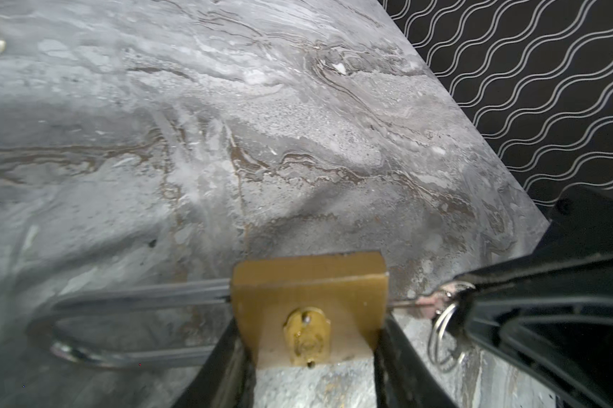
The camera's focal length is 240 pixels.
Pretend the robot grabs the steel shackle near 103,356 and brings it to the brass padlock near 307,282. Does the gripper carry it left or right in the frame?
right
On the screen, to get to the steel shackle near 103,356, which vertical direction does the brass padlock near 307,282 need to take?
down
